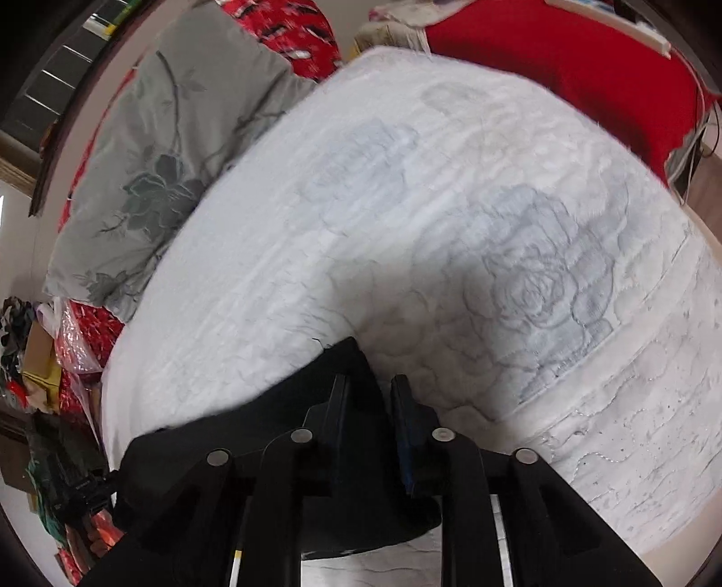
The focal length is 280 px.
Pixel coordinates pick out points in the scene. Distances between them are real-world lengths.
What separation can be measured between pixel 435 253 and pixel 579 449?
0.367 ft

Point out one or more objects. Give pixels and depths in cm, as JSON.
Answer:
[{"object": "pants", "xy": [253, 428], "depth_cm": 15.7}]

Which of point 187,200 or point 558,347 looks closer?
point 558,347

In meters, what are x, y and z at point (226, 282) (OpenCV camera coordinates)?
(-0.125, -0.025, 0.224)

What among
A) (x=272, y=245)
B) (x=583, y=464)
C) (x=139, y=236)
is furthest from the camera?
(x=139, y=236)

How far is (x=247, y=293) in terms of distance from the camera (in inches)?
7.89

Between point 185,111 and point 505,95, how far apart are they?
36.9 cm

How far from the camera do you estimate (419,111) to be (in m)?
0.169

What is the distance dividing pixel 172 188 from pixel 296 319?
0.359 m

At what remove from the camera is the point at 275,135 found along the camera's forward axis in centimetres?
29.0

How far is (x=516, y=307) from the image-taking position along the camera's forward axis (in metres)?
0.106

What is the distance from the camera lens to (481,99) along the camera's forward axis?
5.83 inches

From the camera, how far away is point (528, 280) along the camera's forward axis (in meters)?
0.106

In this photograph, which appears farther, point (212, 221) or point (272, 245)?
point (212, 221)

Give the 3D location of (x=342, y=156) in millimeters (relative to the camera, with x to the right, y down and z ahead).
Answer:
(-20, -120, 193)

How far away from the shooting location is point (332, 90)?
0.259m

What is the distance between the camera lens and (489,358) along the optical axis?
0.348ft

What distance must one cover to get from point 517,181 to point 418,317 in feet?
0.294
